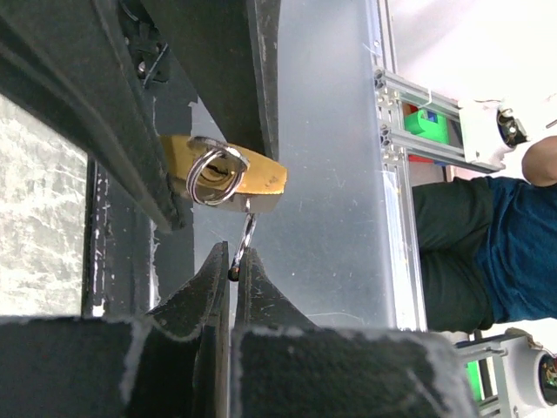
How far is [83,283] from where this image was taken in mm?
388

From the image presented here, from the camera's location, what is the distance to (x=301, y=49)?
2.140 feet

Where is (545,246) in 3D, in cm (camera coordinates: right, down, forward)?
(56.8, 7.9, 83.1)

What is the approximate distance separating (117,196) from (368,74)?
1.812 feet

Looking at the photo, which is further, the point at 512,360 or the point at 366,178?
the point at 512,360

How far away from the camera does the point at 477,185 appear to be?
927 mm

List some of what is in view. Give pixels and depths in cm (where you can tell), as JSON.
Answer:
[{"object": "small brass padlock", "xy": [265, 174], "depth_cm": 9.7}, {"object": "thin steel key", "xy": [242, 245]}, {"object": "split ring", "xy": [215, 174]}]

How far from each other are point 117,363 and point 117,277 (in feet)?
1.373

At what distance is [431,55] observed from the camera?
5.334 ft

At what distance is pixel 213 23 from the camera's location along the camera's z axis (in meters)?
0.089

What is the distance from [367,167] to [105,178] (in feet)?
1.504

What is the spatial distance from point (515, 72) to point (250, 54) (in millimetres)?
1903

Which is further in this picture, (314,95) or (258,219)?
(314,95)

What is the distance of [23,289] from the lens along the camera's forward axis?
1.164ft

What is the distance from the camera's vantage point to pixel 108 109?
0.226 feet

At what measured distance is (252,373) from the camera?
31mm

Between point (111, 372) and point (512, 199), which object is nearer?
point (111, 372)

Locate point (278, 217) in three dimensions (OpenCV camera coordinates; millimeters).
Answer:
(-2, 12, 557)
